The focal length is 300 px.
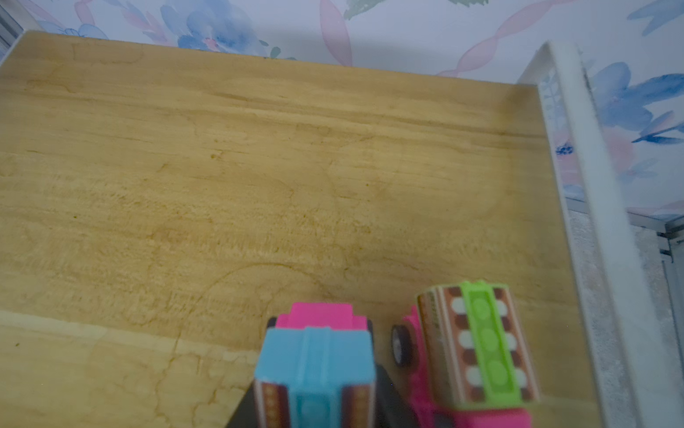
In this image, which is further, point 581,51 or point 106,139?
point 581,51

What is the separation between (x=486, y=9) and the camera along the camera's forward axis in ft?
1.08

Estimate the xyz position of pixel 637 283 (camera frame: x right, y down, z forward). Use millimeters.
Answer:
(94, 21, 102)

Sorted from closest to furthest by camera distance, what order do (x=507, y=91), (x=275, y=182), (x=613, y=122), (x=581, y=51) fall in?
(x=275, y=182) → (x=507, y=91) → (x=581, y=51) → (x=613, y=122)

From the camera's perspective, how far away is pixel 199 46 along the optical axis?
1.449 feet

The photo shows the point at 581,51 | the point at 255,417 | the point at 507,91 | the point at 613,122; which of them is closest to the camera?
the point at 255,417

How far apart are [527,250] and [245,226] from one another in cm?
11.9

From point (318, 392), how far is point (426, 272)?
7.3 centimetres

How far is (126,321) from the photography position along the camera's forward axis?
107 millimetres

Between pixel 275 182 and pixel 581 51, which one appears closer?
pixel 275 182

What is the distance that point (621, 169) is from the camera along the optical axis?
1.583ft

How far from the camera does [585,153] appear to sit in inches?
4.74

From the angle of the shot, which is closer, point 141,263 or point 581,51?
point 141,263

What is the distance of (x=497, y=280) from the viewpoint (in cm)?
12.4

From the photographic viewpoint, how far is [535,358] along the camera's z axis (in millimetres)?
115

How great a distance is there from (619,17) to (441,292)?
0.39m

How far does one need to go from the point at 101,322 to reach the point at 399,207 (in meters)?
0.13

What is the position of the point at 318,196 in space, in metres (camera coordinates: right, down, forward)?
(-0.011, -0.007, 0.132)

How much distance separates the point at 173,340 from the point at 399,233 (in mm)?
96

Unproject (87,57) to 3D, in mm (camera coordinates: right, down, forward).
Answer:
(-141, -81, 153)

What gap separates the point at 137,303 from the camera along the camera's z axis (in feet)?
0.36

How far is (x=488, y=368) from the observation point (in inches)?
3.17

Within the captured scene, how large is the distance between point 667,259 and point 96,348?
734mm
